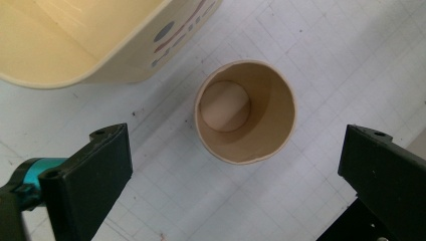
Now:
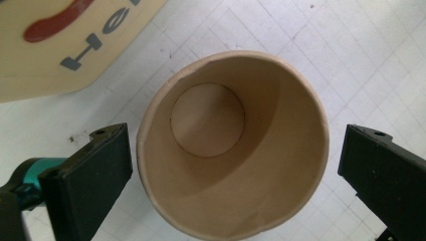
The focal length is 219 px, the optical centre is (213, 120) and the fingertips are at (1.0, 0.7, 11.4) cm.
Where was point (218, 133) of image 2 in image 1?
[231, 116]
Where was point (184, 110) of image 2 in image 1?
[209, 99]
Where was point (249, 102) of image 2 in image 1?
[254, 95]
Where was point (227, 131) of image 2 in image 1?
[238, 114]
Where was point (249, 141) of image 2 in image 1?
[252, 122]
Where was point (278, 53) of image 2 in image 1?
[276, 62]
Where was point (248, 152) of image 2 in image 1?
[252, 128]
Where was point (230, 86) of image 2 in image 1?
[241, 84]
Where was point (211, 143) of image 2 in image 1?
[227, 122]
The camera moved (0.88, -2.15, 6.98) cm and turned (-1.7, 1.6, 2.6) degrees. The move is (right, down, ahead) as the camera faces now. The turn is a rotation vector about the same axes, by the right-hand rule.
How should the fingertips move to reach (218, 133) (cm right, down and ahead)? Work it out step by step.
In image 1: (231, 116)
Lens distortion: small
Corrected for the turn = (231, 116) rotated by (1.7, -1.6, -2.6) degrees = (225, 109)
Parallax in y = 109 - 133 = -24 px
Pixels from centre = 109 - 120 = -11 px
Depth = (focal length * move down - pixels from centre * move ahead) / parallax = (219 * (-2.15) - (-11) * 6.98) / (-24) = (-470.85 - (-76.78)) / (-24) = -394.07 / (-24) = 16.4 cm
Right of the camera = (x - centre x) * depth / focal length = (218 - 213) * 16.4 / 219 = 0.4 cm
Down from the camera = (y - centre y) * depth / focal length = (133 - 120) * 16.4 / 219 = 1.0 cm
From the fingertips = (right, down, depth) - fingertips = (0.4, 1.0, 16.4) - (1.0, 0.7, 11.4) = (-0.6, 0.3, 5.0) cm
Is that point where the fingertips would close? no
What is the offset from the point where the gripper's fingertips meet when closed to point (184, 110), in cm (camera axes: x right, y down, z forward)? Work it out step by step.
In image 1: (209, 99)
Lens distortion: small
Corrected for the turn = (209, 99) rotated by (1.7, -1.6, -2.6) degrees = (202, 93)
Parallax in x = 202 - 184 = 18 px
Pixels from centre = 202 - 213 = -11 px
Depth = (focal length * move right - pixels from centre * move ahead) / parallax = (219 * 0.88 - (-11) * 6.98) / 18 = (192.72 - (-76.78)) / 18 = 269.5 / 18 = 15.0 cm
Right of the camera = (x - centre x) * depth / focal length = (184 - 213) * 15.0 / 219 = -2.0 cm
Down from the camera = (y - centre y) * depth / focal length = (110 - 120) * 15.0 / 219 = -0.7 cm
From the fingertips = (right, down, depth) - fingertips = (-2.0, -0.7, 15.0) - (1.0, 0.7, 11.4) = (-3.0, -1.4, 3.6) cm
Is that point where the fingertips would close? no
